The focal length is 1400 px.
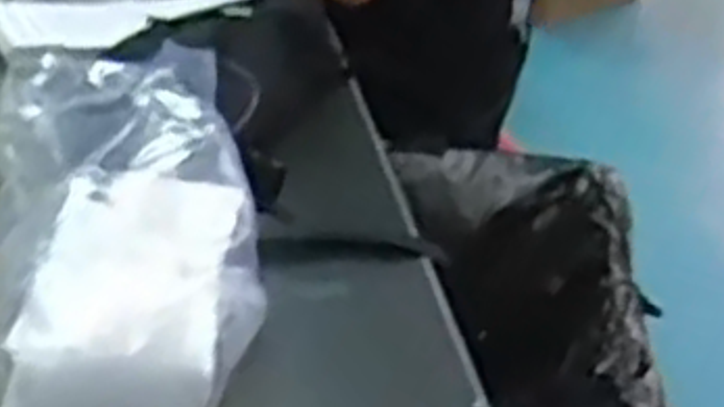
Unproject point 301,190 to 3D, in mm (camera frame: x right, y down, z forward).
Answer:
(-43, -9, 1016)

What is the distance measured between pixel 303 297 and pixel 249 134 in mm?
166

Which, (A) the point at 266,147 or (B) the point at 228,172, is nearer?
(B) the point at 228,172

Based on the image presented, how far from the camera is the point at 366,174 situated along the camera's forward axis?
42.08 inches

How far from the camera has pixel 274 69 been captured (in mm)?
1146

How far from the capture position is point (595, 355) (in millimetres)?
1150

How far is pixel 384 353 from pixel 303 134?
11.04 inches

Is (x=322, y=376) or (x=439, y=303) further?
(x=439, y=303)

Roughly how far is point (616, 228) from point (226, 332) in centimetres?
61.9

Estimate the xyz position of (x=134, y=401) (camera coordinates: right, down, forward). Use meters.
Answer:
(-0.119, 0.104, 0.747)

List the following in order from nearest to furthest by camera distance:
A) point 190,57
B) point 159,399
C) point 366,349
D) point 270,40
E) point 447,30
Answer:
point 159,399 → point 366,349 → point 190,57 → point 270,40 → point 447,30

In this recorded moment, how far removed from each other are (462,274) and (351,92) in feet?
1.021

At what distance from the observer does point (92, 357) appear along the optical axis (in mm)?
724

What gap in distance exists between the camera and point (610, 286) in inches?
47.32

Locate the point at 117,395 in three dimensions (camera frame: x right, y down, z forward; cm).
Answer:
(-12.7, 10.0, 74.2)

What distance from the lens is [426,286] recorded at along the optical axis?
935 mm

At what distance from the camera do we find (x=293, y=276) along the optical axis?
0.919m

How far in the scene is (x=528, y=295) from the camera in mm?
1356

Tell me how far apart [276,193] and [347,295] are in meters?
0.126

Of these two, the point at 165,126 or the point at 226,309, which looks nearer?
the point at 226,309

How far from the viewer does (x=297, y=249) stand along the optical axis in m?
0.967

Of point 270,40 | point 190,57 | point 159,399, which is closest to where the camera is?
point 159,399
